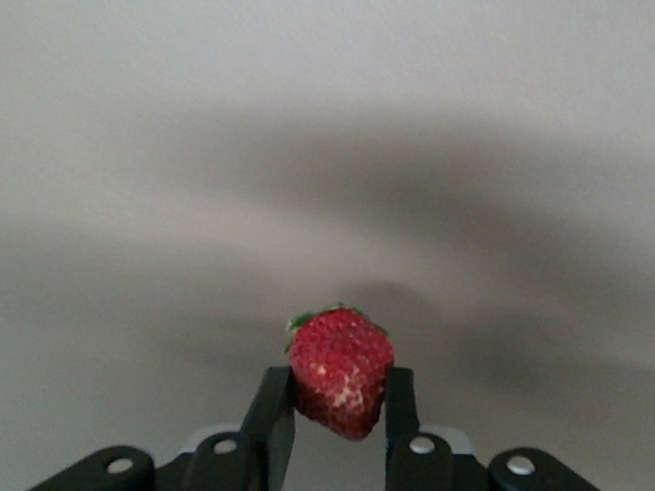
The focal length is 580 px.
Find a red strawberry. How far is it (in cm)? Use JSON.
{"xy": [340, 352], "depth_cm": 14.3}
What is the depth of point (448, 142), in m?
0.202
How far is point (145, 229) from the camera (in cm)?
21.0
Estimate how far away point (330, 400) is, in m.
0.139
